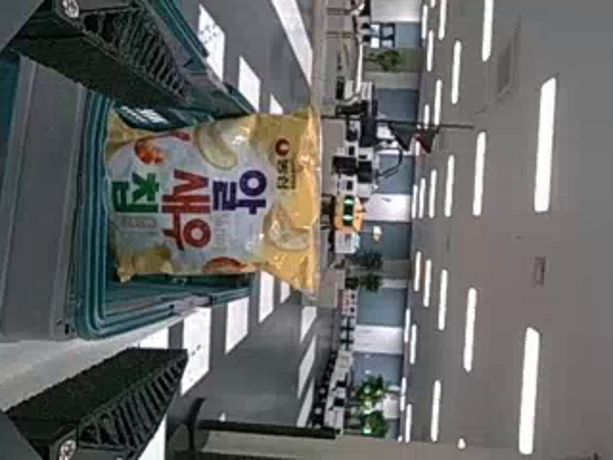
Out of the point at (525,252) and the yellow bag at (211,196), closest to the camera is the yellow bag at (211,196).
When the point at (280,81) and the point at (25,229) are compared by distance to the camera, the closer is the point at (25,229).
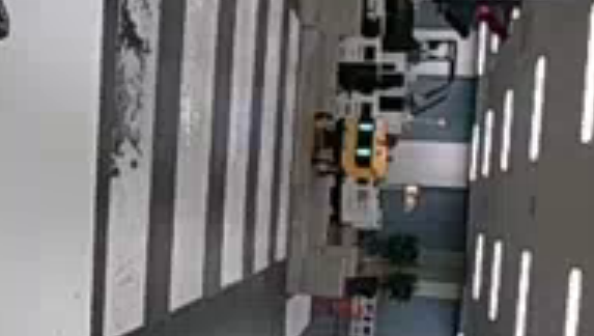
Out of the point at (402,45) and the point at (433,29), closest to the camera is the point at (402,45).
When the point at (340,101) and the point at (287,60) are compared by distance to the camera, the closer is the point at (287,60).
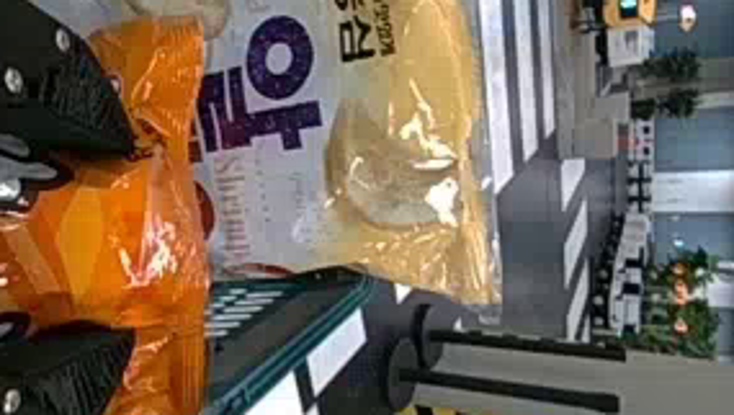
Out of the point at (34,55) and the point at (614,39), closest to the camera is the point at (34,55).
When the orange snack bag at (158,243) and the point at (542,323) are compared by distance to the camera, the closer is the orange snack bag at (158,243).
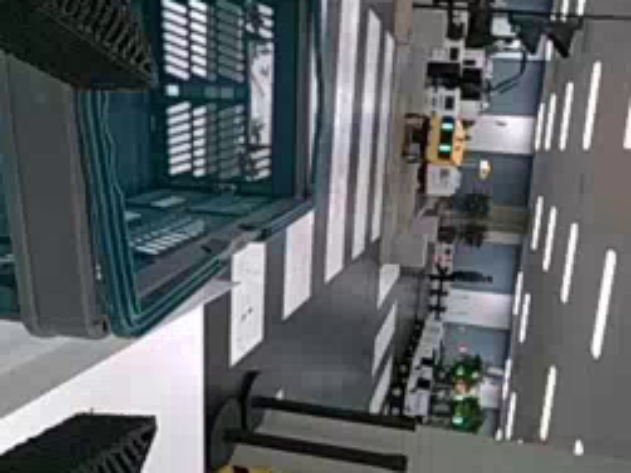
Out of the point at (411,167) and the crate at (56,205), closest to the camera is the crate at (56,205).
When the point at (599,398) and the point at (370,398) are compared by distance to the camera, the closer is the point at (599,398).
